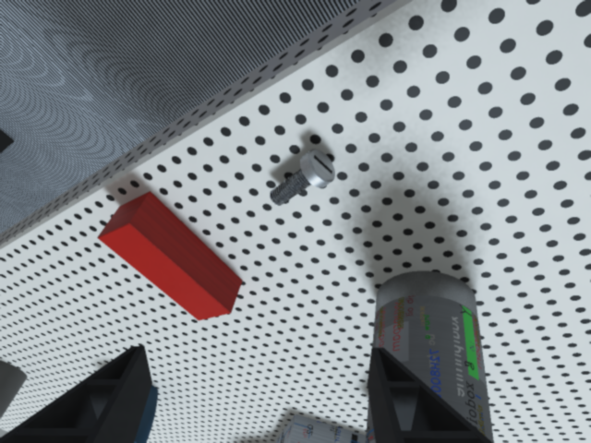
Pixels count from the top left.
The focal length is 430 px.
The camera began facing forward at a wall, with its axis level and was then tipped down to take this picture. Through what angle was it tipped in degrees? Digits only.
44
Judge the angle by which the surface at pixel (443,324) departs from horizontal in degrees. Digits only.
90
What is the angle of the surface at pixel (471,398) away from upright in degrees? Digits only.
0
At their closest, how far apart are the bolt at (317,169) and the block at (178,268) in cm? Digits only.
6.0
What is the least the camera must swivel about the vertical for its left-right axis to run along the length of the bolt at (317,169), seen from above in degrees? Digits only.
47
